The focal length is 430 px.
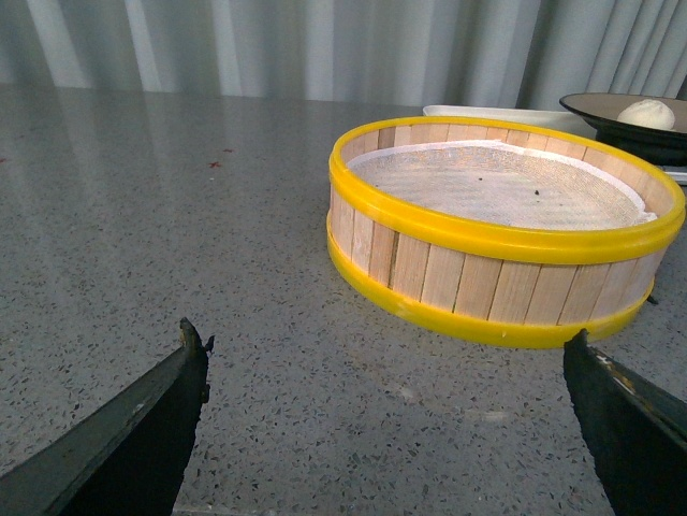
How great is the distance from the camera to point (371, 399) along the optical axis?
191mm

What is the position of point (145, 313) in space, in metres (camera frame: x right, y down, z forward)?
(-0.109, 0.027, 0.235)

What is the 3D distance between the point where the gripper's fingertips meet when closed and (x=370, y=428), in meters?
0.090

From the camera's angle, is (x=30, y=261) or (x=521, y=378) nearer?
(x=521, y=378)

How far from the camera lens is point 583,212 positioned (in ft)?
1.009

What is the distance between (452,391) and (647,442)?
0.125 meters

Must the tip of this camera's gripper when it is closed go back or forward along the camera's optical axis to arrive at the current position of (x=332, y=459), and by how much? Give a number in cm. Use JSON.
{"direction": "forward", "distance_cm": 6.4}

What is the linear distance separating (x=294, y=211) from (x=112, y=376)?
0.196m

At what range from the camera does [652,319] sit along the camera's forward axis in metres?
0.249

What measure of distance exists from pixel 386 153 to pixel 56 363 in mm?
273

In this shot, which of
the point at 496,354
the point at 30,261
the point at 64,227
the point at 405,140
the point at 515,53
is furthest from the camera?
the point at 515,53

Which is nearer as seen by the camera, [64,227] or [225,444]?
[225,444]

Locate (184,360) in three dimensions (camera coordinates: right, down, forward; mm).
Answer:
(-32, 20, 87)

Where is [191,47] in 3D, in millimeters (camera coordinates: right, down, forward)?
(-254, -362, 712)

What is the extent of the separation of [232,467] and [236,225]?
0.664ft

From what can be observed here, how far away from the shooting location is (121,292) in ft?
0.818

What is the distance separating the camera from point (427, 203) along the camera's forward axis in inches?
12.12

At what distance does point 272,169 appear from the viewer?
0.436 meters

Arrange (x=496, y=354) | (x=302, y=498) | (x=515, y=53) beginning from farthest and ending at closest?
(x=515, y=53) > (x=496, y=354) > (x=302, y=498)

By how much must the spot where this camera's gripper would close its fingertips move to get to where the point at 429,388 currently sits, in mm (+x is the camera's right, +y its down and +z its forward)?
(31, 36, 96)

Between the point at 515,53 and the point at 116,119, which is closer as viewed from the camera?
the point at 116,119

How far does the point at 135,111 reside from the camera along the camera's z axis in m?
0.628

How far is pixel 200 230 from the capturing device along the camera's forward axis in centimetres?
32.0

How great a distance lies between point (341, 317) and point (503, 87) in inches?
24.40

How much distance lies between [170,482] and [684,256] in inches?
14.78

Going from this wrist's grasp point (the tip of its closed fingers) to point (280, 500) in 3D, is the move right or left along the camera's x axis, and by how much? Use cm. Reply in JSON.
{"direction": "left", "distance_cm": 3.1}

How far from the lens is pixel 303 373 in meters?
0.203
